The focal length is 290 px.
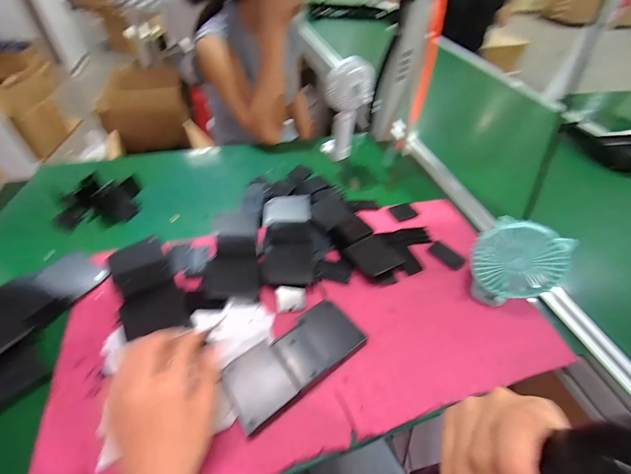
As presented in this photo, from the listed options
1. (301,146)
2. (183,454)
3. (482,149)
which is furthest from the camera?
(482,149)

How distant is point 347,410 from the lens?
1.044 ft

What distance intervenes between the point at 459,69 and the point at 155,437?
1.664 metres

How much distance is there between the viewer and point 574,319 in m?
0.424

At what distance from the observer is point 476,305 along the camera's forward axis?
0.415m

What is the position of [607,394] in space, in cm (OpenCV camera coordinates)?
(39.2, 21.1, 38.8)

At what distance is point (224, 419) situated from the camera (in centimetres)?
29.7

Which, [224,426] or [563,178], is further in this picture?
[563,178]

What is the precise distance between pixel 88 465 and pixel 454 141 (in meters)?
1.824

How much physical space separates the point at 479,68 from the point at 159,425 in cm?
156.1

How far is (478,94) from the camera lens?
131.4 cm

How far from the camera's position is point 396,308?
404 mm

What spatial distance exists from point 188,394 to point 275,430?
10.7 centimetres

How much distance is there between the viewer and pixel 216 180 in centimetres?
57.8

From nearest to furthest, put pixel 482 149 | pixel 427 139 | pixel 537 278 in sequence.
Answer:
pixel 537 278
pixel 482 149
pixel 427 139

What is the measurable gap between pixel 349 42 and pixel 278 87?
1.294 meters

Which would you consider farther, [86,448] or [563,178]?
[563,178]

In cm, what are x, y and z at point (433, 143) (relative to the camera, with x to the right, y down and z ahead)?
(71.7, -56.6, 174.9)

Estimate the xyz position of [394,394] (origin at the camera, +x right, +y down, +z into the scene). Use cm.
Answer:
(9.0, 18.1, 33.0)

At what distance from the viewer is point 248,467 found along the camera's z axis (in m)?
0.279

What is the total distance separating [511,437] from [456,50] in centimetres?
159.2

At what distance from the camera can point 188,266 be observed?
1.354 feet

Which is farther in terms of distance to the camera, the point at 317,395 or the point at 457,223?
the point at 457,223
